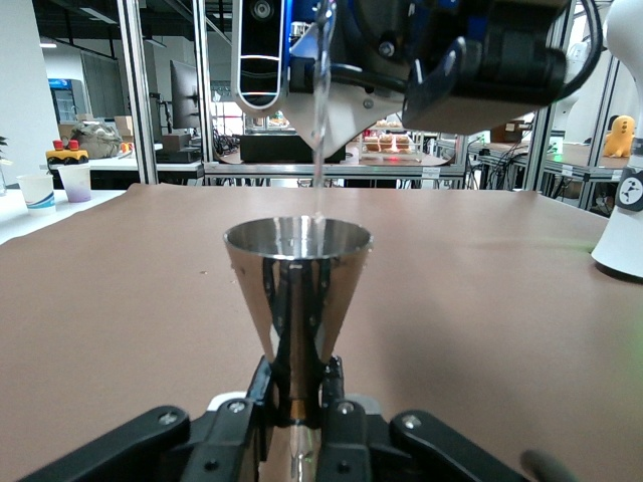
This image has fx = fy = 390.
**Is pixel (350, 347) at a shallower depth than the thin stream seen at (318, 151)?
[a] No
[b] Yes**
[a] No

**Work out which of pixel (432, 217) and pixel (518, 306) is closer to the camera.
[a] pixel (432, 217)
[b] pixel (518, 306)**
[b] pixel (518, 306)

**Depth reading at pixel (287, 19)?
[a] 221 millimeters
[b] 430 millimeters**
[a] 221 millimeters

**Along the viewing direction, how far away is pixel (330, 264)?
[a] 47 millimeters
[b] 102 millimeters**
[b] 102 millimeters

**From this vantage point, how far off is pixel (232, 375)?
[a] 1090 millimeters
[b] 330 millimeters
[c] 491 millimeters
[d] 732 millimeters**
[b] 330 millimeters

**For this image, determine the depth of pixel (316, 270).
[a] 101 millimeters
[b] 62 millimeters
[c] 38 millimeters
[d] 24 millimeters**
[a] 101 millimeters

